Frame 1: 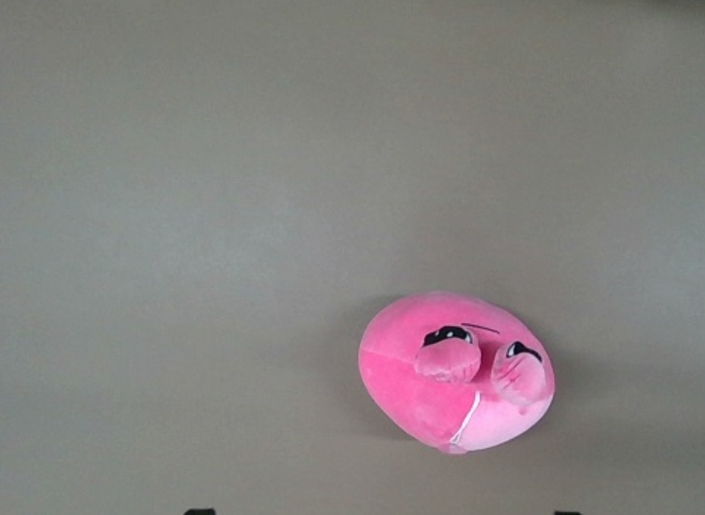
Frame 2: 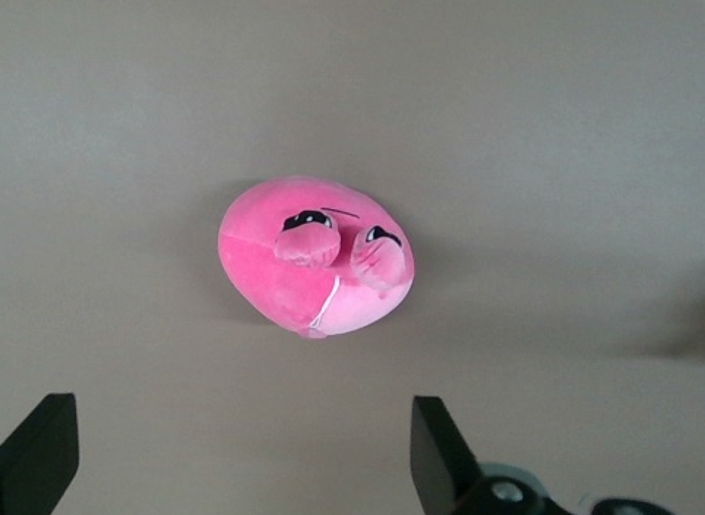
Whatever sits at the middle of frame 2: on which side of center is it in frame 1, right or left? Right.
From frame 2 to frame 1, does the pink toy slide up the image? No.
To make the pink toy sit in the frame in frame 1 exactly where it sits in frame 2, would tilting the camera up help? No.
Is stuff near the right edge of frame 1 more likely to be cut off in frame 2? No.
